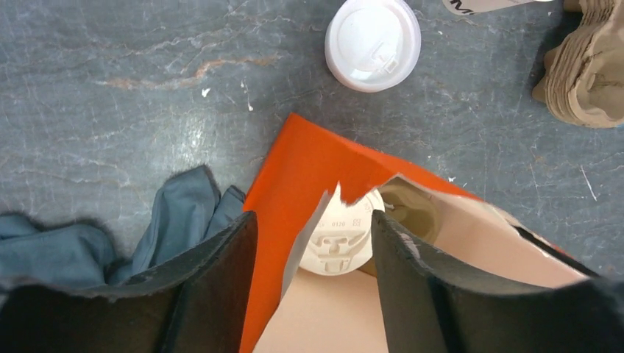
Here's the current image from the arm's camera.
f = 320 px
1. The white sip lid seen at <373, 31> sits on which side of the fingers, left or right?
A. right
B. left
A.
2. would 100 mm of forward travel leave the gripper short of the grey cloth seen at <65, 257>
A. No
B. Yes
A.
3. How far forward of the tool tip is the white sip lid seen at <373, 31>, along the tool axis?
A. 1003 mm
B. 368 mm
C. 607 mm
D. 223 mm
D.
4. How far left or right should I steer the arm to line up with the grey cloth seen at <65, 257>?
A. right: 244 mm
B. left: 244 mm
B.
